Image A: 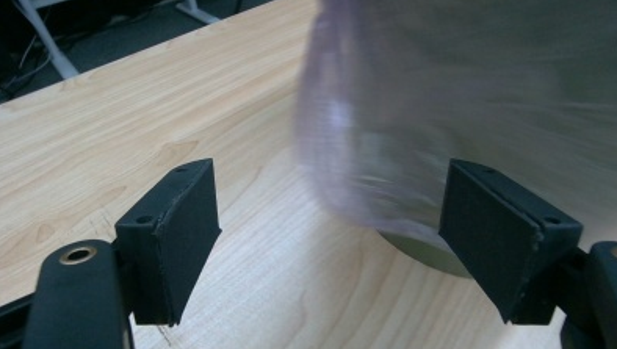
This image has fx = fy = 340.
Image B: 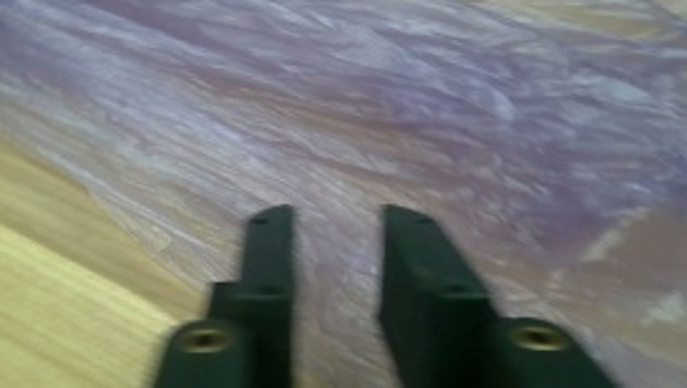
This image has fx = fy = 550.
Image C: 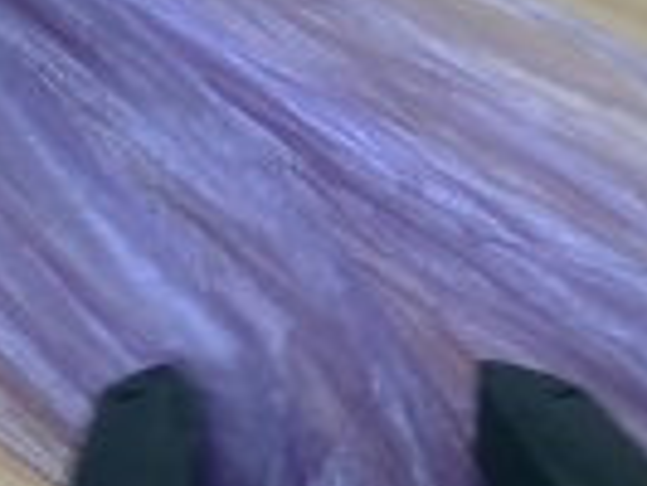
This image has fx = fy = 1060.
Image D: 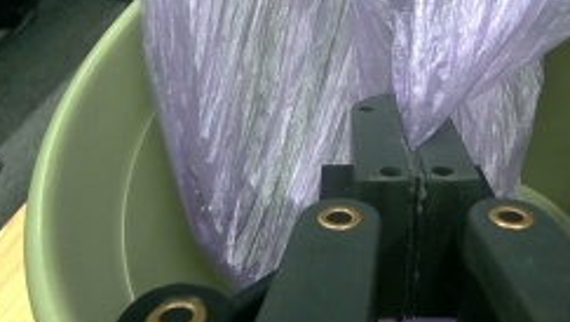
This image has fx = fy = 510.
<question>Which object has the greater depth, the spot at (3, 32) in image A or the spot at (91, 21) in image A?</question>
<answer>The spot at (91, 21) in image A</answer>
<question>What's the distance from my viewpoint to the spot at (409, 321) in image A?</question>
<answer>About 18.7 centimeters</answer>
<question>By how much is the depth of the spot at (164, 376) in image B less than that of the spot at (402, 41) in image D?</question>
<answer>6.3 centimeters</answer>
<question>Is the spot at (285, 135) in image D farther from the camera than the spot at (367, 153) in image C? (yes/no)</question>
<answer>Yes</answer>
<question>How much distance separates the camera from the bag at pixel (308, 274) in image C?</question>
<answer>About 11.3 centimeters</answer>
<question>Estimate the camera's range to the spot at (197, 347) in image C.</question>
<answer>About 10.2 centimeters</answer>
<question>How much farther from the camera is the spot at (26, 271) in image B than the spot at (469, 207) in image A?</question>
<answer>3.1 centimeters</answer>
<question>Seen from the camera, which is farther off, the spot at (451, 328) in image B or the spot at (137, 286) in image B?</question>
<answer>The spot at (137, 286) in image B</answer>
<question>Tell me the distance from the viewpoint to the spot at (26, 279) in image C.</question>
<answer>About 11.0 centimeters</answer>
